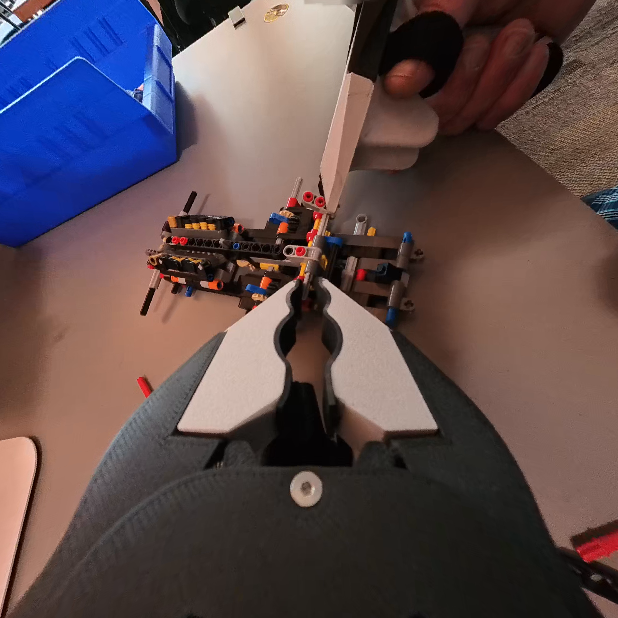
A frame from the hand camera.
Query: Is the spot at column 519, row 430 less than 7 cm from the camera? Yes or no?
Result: No
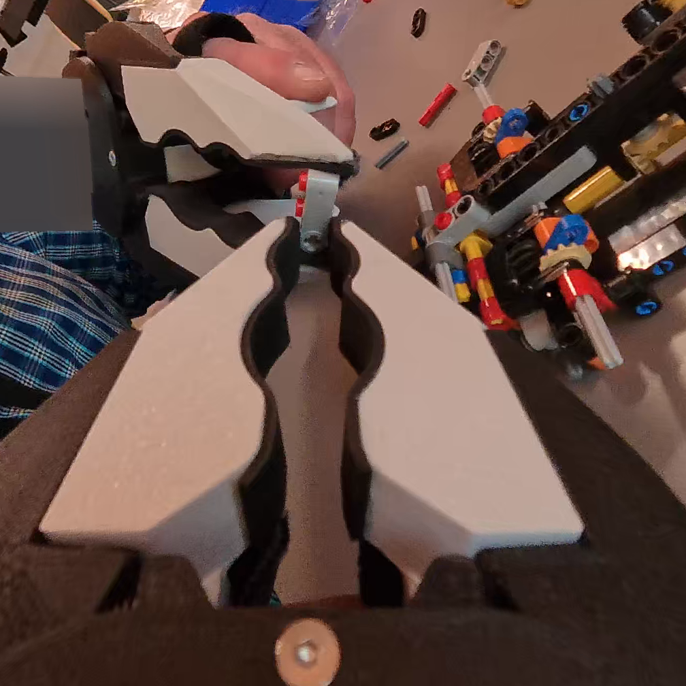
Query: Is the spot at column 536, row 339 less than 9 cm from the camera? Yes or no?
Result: No
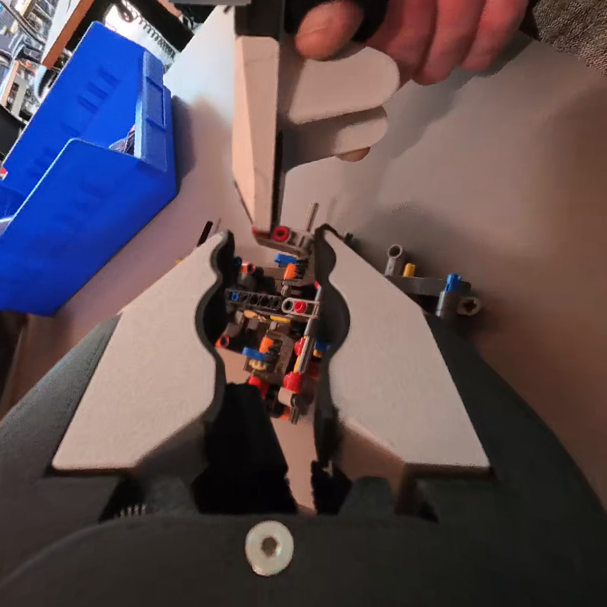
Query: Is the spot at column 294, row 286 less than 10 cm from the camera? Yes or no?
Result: No
